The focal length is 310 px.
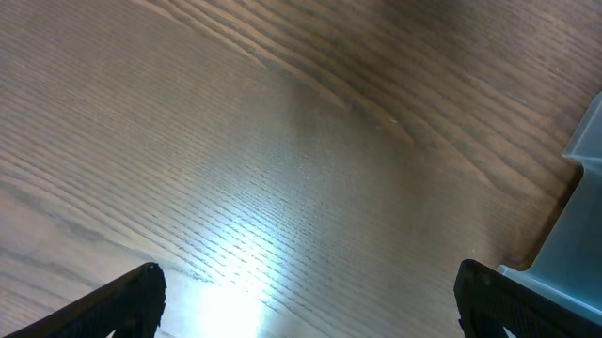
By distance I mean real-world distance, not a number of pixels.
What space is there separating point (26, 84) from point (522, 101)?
41.5 cm

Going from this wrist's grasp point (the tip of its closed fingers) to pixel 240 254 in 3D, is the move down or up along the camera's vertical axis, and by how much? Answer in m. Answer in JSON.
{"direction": "down", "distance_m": 0.040}

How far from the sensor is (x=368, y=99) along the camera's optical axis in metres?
0.251

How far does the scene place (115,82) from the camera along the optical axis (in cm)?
25.5

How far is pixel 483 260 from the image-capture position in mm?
260

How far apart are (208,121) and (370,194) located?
5.87 inches

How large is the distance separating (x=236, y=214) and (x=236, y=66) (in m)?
0.124

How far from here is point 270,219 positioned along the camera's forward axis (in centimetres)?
26.1

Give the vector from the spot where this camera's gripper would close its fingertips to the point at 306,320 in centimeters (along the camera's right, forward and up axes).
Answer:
(0.4, 17.2, -9.9)

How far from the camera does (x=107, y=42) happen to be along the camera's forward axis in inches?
9.93

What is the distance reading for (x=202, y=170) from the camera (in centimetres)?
25.9

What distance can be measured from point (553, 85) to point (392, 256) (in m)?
0.193

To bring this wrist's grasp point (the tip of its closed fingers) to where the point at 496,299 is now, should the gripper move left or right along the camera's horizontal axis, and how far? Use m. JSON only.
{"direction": "right", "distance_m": 0.048}

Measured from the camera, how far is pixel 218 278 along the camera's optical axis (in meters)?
0.266

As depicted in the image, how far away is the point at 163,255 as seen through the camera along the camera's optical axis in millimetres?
265

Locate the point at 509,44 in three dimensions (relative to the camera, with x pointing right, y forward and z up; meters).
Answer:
(0.168, 0.246, 0.102)

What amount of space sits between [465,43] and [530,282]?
200 mm

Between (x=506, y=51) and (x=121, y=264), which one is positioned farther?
(x=121, y=264)

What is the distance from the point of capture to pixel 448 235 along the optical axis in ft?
0.850

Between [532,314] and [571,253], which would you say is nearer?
[532,314]

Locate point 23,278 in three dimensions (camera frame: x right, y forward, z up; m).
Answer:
(-0.249, 0.269, -0.097)

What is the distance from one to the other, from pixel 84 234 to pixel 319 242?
206mm

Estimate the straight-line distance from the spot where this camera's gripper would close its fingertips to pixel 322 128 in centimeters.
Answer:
17.4

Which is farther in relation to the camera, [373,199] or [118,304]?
[373,199]

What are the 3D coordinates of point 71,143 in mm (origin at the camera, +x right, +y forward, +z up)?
(-199, 259, 23)
